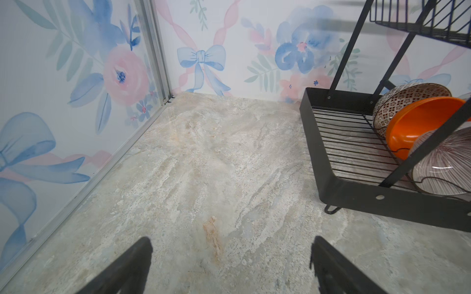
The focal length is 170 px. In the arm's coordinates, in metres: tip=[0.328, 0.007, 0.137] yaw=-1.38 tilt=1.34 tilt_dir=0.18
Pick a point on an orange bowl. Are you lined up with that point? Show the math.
Orange bowl: pixel (421, 117)
Going straight down, the gripper lands: below the image
Error right in the image ~ 0.349 m
Error up in the image ~ 0.222 m
Image right, in the arm's axes = (cos(yaw), sin(yaw)) = (cos(-1.38), sin(-1.38)) = (0.190, -0.982)
Image up, in the arm's axes = (-sin(yaw), cos(yaw)) = (0.982, 0.190)
Move = error right * image right + error up * image up = 0.349 * (0.190, -0.982) + 0.222 * (0.982, 0.190) = (0.284, -0.301) m
Goal = tip + move = (0.328, 0.007) + (0.284, -0.301) = (0.612, -0.294) m
Length of the move = sqrt(0.284**2 + (-0.301)**2) = 0.414 m
Lined up (within 0.02 m)? 0.414 >= 0.02, so no
